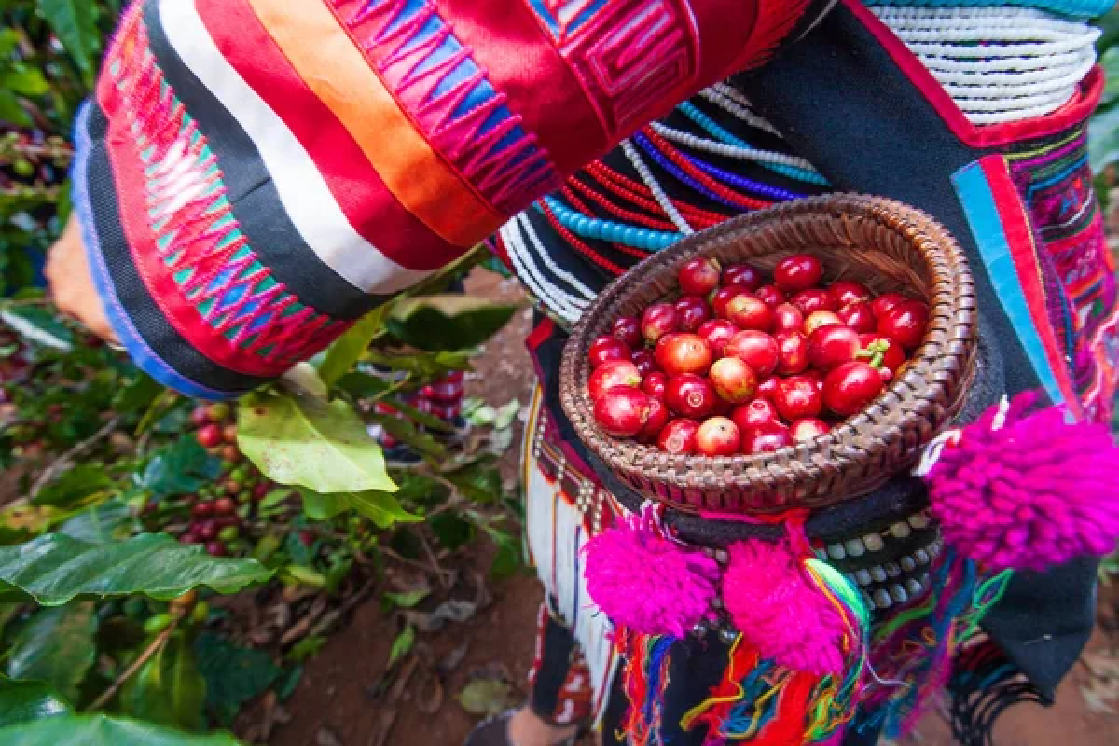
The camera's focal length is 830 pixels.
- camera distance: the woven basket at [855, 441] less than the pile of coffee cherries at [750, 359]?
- Yes.
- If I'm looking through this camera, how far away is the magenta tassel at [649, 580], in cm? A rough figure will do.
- About 37 cm.
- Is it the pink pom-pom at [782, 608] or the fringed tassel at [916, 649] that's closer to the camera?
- The pink pom-pom.
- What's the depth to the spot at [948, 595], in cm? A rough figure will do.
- About 42 cm.
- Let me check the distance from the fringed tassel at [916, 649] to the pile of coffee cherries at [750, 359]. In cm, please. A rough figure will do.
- About 18 cm.
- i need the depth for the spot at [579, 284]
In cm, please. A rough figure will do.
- About 52 cm.
